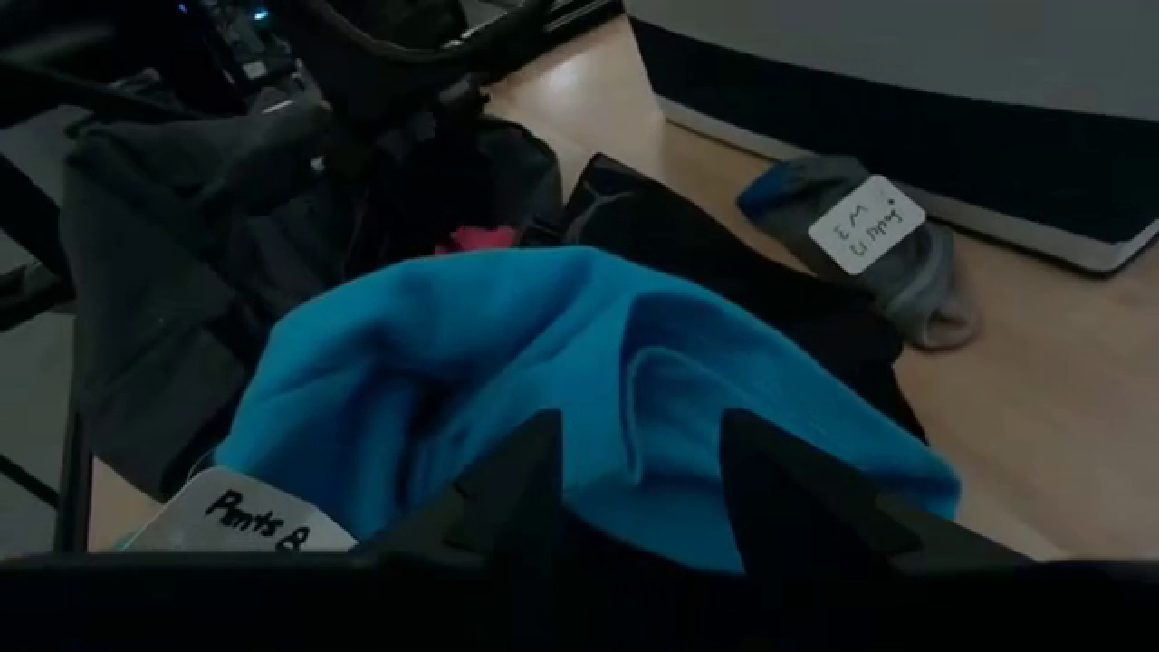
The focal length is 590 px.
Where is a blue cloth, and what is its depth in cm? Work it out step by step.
Position in the image: (533, 328)
Edge pixels: (583, 518), (608, 254)
Size in the image = sqrt((608 - 583)^2 + (518 - 254)^2) = 265 px
Real size ≈ 7.0 cm
Distance = focal length * real size / size in the image = 590 * 7.0 / 265 = 15.6 cm
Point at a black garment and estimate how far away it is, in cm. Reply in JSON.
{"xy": [629, 218], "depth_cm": 23.8}
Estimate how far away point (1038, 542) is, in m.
0.224
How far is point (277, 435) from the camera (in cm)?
14.3
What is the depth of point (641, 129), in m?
0.509
